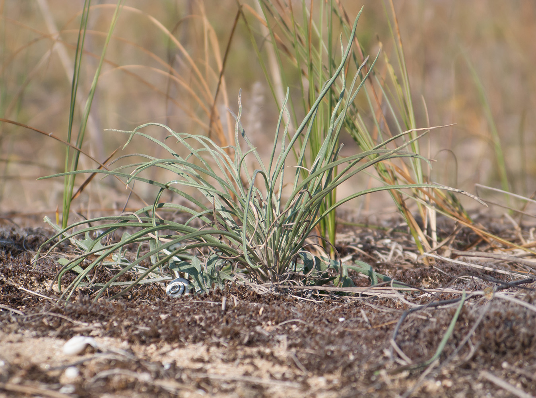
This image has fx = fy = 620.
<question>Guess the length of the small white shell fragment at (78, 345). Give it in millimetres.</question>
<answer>16 millimetres</answer>
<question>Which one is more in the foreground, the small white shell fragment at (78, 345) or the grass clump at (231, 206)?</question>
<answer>The small white shell fragment</answer>
